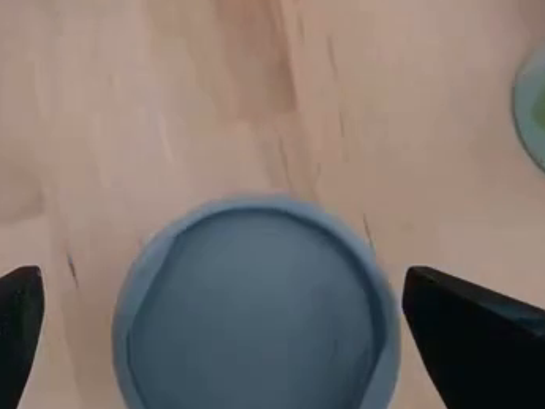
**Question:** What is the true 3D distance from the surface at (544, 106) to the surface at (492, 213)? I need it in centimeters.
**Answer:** Roughly 3.9 centimeters in a straight line.

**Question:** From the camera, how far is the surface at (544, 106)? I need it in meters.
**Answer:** I'd estimate 0.183 meters.

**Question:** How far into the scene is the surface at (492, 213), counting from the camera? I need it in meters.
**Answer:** Estimated at 0.193 meters.

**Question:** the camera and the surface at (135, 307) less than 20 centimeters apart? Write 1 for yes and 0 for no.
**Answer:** 1

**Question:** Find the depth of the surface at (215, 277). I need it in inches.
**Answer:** Looks like 4.4 inches.

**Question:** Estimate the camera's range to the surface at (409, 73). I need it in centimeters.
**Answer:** Close to 19.5 centimeters.

